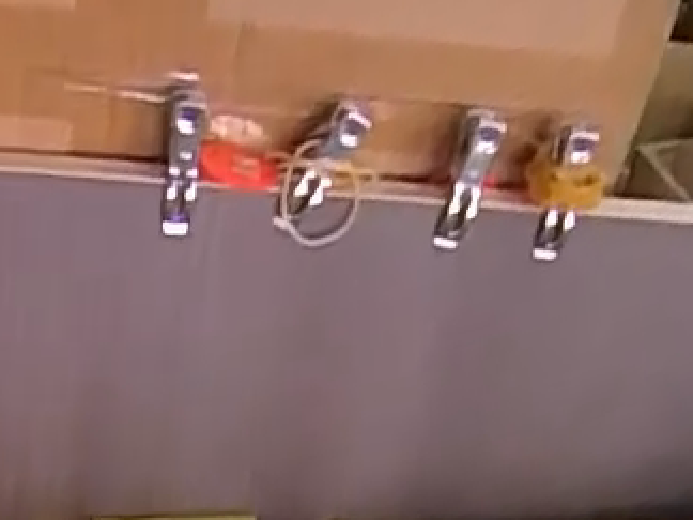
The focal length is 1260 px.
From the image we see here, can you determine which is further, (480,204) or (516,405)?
(516,405)

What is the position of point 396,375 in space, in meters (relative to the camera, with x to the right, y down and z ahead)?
(0.023, 0.055, 0.607)

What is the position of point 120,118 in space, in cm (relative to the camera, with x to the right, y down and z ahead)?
(-9.6, -6.1, 53.6)

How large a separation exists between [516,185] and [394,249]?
60 mm

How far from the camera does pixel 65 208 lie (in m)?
0.53

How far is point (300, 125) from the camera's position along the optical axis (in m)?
0.54

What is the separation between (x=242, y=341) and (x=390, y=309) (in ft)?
0.23

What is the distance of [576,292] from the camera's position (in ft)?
1.93

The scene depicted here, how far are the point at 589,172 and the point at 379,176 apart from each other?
8.6cm

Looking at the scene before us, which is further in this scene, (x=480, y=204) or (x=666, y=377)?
(x=666, y=377)

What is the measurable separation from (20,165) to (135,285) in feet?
0.25

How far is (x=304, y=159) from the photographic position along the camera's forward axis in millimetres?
530

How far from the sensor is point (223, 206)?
54.0 centimetres

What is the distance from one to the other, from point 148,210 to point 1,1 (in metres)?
0.11

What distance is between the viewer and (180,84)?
533mm

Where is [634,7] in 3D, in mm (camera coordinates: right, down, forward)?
(119, -106, 564)

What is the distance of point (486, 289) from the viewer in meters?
0.58

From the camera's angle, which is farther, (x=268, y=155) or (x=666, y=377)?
(x=666, y=377)

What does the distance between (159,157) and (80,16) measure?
6.9 cm

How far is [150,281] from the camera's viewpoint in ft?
1.84

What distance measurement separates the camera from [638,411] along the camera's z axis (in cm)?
62.8
